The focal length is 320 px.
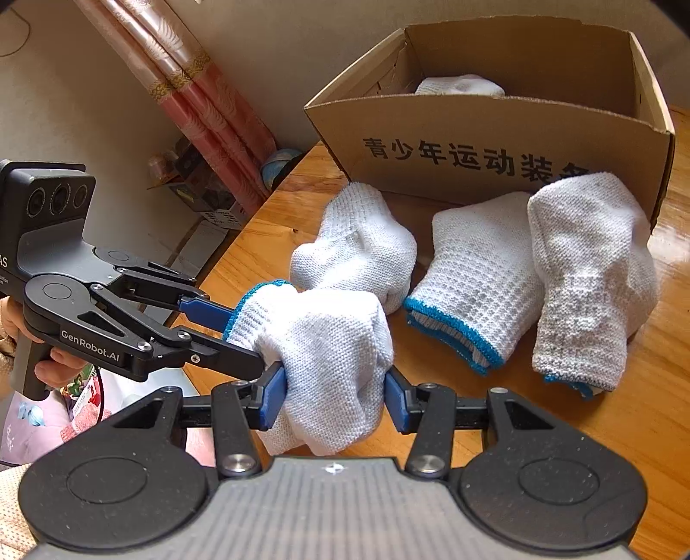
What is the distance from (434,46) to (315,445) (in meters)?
0.44

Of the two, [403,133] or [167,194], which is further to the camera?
[167,194]

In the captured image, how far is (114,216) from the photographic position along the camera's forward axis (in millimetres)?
1176

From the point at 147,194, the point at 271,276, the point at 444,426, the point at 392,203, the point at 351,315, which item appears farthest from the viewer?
the point at 147,194

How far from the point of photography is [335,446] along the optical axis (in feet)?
0.43

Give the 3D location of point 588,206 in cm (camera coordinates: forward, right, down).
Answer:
(11.6, 12.4, -4.4)

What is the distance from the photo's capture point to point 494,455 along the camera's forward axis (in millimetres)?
51

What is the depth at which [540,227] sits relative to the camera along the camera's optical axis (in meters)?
0.13

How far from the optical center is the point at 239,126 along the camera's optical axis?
103.0 centimetres

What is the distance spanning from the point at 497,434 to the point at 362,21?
30.63 inches

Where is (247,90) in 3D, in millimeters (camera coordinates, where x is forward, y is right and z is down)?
(946, -315, -733)

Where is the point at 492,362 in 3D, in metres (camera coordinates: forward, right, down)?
(0.155, 0.084, 0.036)

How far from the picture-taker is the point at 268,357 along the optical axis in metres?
0.16

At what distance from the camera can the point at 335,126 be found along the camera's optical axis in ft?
0.86

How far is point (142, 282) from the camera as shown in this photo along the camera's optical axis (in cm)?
19.1

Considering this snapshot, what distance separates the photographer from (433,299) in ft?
0.61

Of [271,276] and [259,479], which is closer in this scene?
[259,479]

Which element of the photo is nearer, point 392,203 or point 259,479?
point 259,479

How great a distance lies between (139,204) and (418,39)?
1.39 m

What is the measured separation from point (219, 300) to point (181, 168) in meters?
1.08

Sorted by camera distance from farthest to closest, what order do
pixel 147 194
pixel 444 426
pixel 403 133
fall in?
pixel 147 194 → pixel 403 133 → pixel 444 426

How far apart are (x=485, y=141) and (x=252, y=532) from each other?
227 millimetres

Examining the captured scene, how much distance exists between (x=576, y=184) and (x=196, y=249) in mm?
1616
